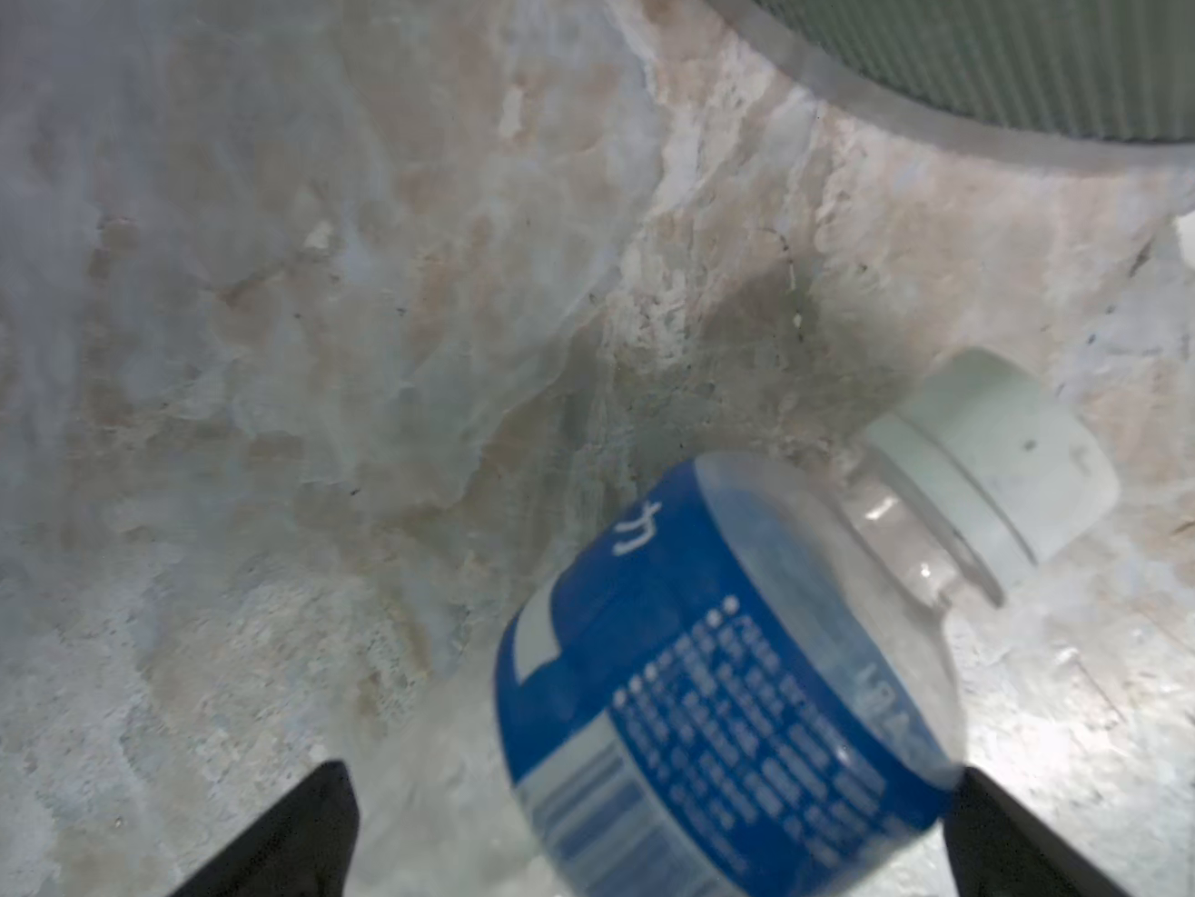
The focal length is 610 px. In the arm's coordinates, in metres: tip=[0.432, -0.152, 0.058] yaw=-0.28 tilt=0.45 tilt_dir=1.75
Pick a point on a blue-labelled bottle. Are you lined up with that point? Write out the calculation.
Blue-labelled bottle: at (706, 749)
Where the gripper would land: (644, 794)
Offset right in the picture ~ 0.012 m
Offset up in the picture ~ 0.017 m
Picture right, in the arm's axes = (cos(yaw), sin(yaw)) = (cos(-0.28), sin(-0.28)) = (0.961, -0.276)
Picture up, in the arm's axes = (-sin(yaw), cos(yaw)) = (0.276, 0.961)
Move = offset right * picture right + offset up * picture up = 0.012 * (0.961, -0.276) + 0.017 * (0.276, 0.961) = (0.016, 0.013) m
Goal = tip + move = (0.432, -0.152) + (0.016, 0.013) = (0.448, -0.139) m
Distance to move = sqrt(0.016**2 + 0.013**2) = 0.021 m
Lined up (within 0.02 m)? 0.021 >= 0.02, so no
